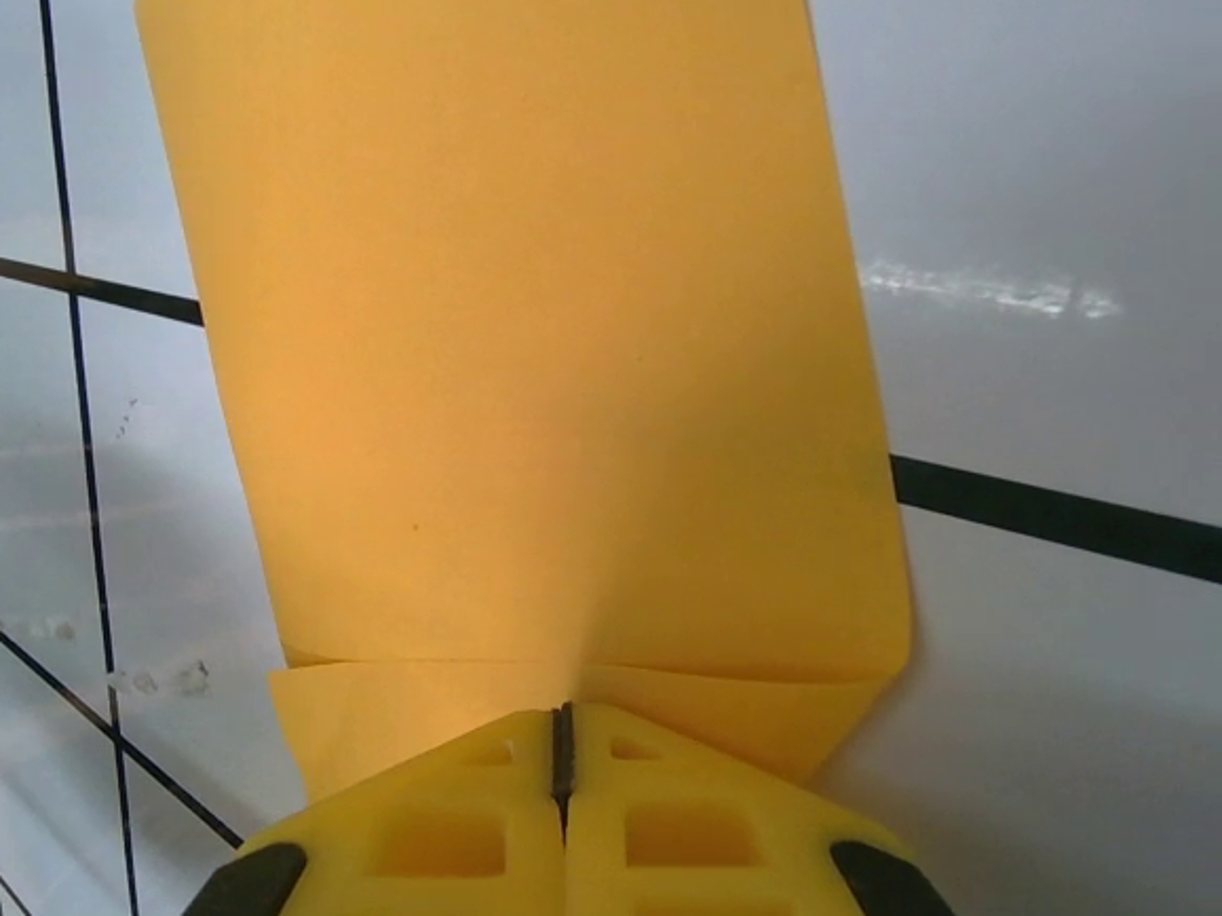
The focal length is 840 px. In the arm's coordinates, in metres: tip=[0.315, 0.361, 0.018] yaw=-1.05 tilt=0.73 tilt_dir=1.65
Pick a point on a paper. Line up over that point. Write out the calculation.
Paper: at (526, 355)
Going straight down, the gripper lands at: (587, 739)
Error right in the picture: about -0.006 m
Error up in the picture: about 0.045 m
Picture right, in the arm's axes = (cos(yaw), sin(yaw)) = (cos(-1.05), sin(-1.05)) = (0.498, -0.867)
Picture up, in the arm's axes = (-sin(yaw), cos(yaw)) = (0.867, 0.498)
Move = error right * picture right + error up * picture up = -0.006 * (0.498, -0.867) + 0.045 * (0.867, 0.498) = (0.036, 0.028) m
Target = tip + move = (0.315, 0.361) + (0.036, 0.028) = (0.351, 0.389) m
Distance to move = sqrt(0.036^2 + 0.028^2) = 0.046 m
Lined up before moving (within 0.02 m)? 0.046 >= 0.02, so no
